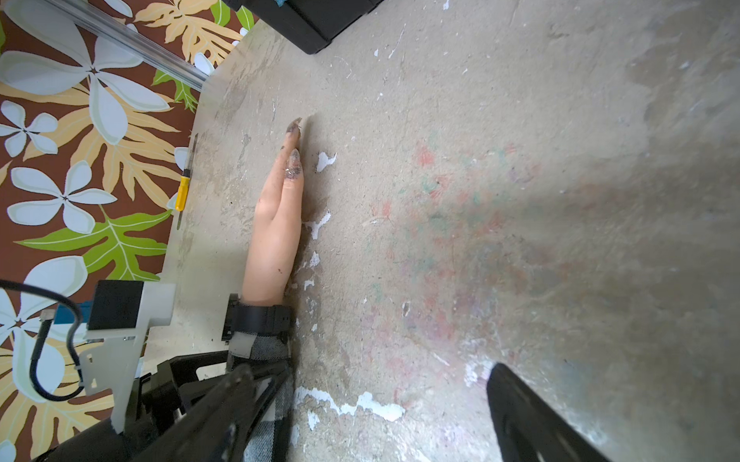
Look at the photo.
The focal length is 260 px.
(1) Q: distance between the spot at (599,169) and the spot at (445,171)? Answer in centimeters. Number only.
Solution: 8.3
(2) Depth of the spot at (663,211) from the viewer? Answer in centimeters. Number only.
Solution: 11.5
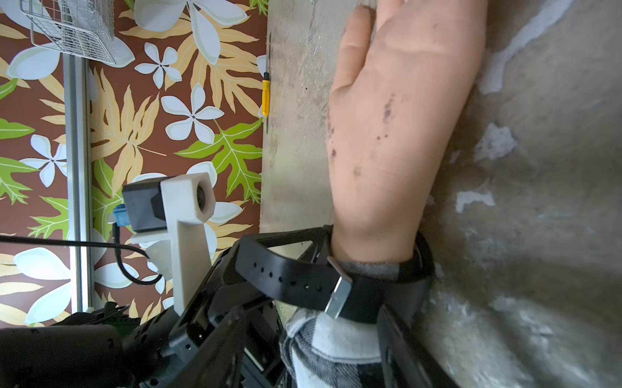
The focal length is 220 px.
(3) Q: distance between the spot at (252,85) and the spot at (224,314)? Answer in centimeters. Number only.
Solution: 63.3
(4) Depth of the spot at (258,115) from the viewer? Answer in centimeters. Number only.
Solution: 64.9
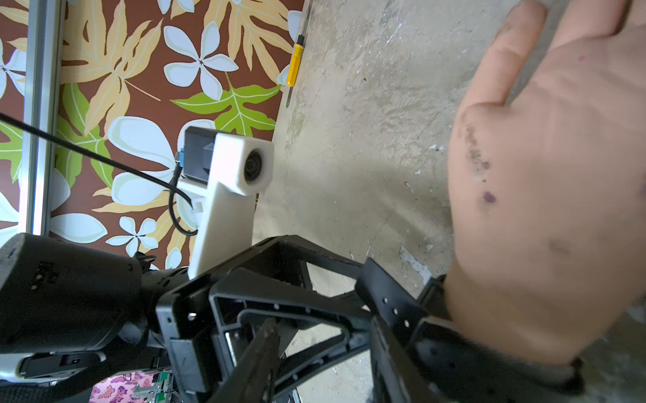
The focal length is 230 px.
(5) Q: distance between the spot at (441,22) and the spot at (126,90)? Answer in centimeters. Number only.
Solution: 57.7
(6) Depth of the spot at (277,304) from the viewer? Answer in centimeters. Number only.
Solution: 10.9
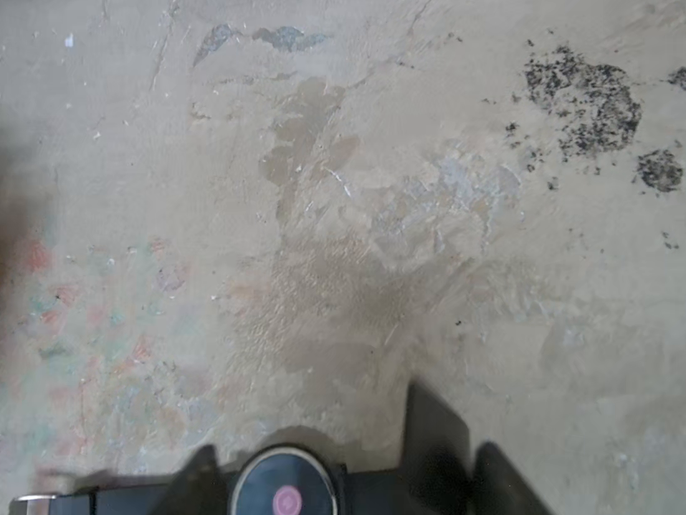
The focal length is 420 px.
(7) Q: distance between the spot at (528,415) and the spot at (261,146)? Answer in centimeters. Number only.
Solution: 15.9
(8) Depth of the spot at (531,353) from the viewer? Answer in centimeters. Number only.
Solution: 16.9
